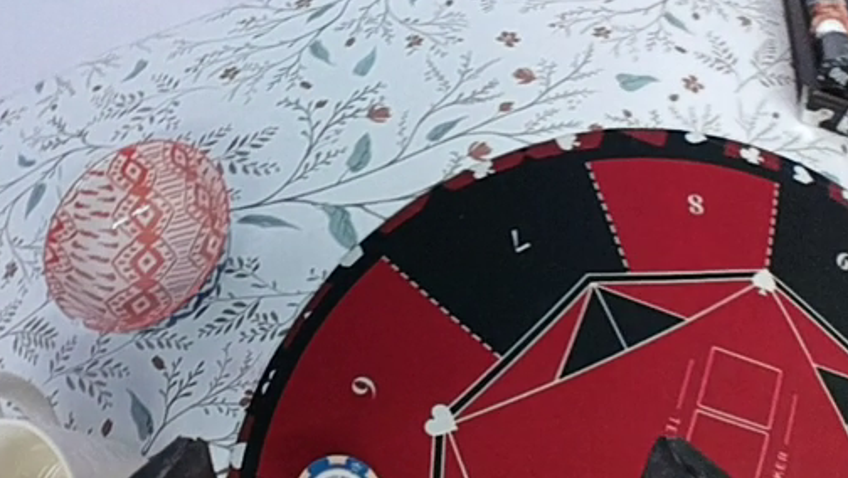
With the camera's rightward direction counted as positive, is the sideways correction the gripper needs to line up with the white cup positive or negative?
Answer: negative
As the camera sees it, are both 'the gripper isn't right of the white cup' and 'the white cup isn't left of the gripper' true?
Answer: no
